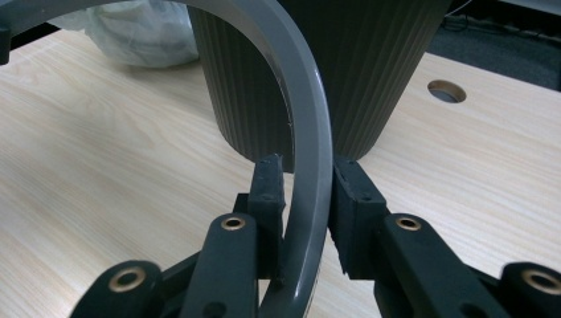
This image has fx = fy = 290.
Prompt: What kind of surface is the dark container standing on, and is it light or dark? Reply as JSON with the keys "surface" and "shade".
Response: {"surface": "wood-grain tabletop", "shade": "light"}

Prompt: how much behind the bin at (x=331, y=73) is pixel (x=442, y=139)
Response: 12.8 centimetres

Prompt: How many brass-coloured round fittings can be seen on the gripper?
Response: Four

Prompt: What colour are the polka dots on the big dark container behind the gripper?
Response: No polka dots; it has vertical ribs.

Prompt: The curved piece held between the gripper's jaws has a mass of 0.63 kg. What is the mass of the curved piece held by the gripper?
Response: 0.63 kg

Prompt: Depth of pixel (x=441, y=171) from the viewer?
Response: 29.5 centimetres

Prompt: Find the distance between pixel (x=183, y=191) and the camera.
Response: 26.8 centimetres

